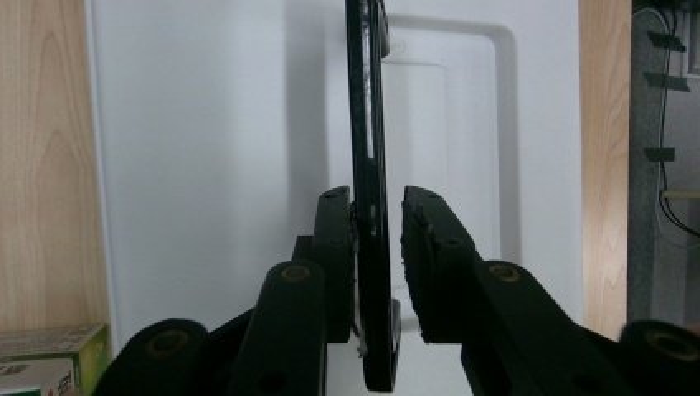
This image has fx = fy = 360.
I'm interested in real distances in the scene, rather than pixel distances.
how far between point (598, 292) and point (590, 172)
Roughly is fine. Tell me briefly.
I'd say 12 centimeters.

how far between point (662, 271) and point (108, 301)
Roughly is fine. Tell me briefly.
I'd say 162 centimeters.

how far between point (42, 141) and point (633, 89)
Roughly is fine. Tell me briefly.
I'd say 150 centimeters.

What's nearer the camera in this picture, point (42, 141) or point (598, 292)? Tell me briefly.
It looks like point (42, 141) is nearer.

